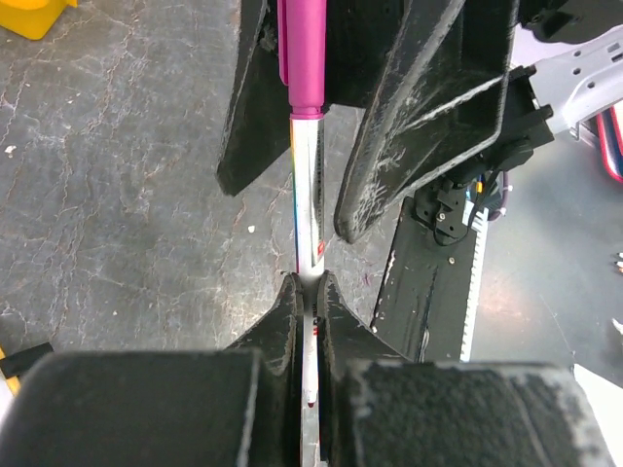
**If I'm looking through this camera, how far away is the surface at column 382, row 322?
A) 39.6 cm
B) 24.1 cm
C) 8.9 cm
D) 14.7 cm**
A

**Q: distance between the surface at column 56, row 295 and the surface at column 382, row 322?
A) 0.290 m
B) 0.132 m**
A

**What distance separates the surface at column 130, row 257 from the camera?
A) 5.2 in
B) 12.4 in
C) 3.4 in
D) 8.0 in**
B

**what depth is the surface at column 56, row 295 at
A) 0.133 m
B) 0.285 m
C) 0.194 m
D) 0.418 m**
B

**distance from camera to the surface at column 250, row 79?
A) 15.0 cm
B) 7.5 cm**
A

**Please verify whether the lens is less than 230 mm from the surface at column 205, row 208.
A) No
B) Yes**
A

